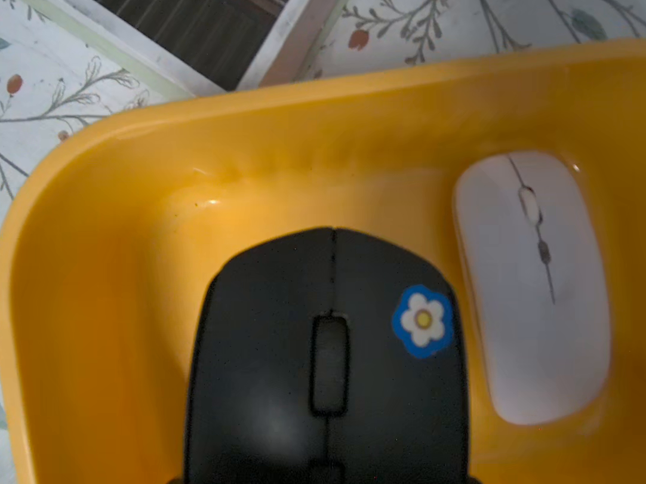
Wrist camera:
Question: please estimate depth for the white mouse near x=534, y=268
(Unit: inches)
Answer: 6.5in

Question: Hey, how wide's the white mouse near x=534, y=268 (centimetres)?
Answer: 5.6cm

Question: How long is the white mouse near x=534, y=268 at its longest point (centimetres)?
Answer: 11.1cm

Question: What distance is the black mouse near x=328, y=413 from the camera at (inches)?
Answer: 2.8in

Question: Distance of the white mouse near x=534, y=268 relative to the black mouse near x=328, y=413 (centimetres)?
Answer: 12.9cm

